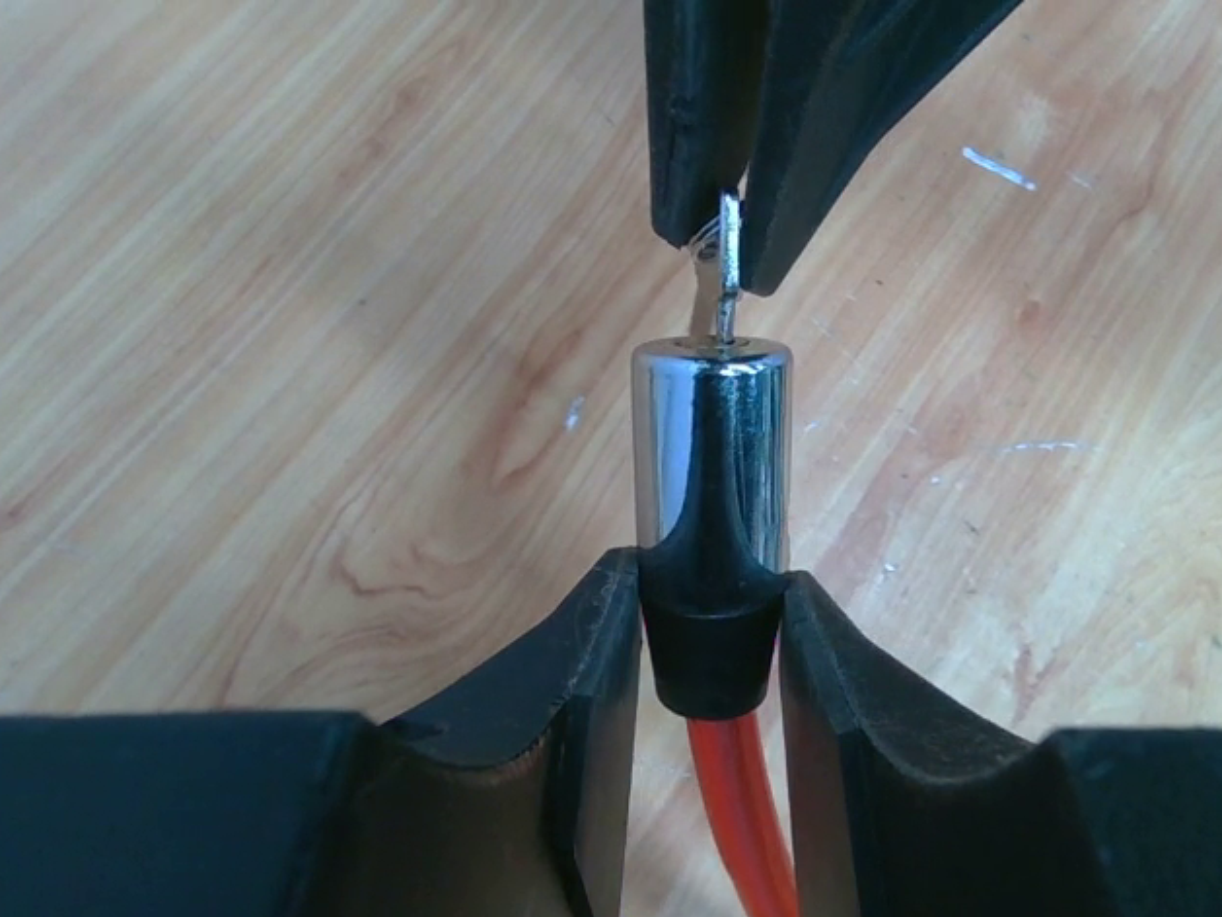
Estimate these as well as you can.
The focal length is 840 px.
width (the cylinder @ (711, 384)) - 0.023 m
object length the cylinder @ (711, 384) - 0.059 m
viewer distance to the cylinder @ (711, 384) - 0.124 m
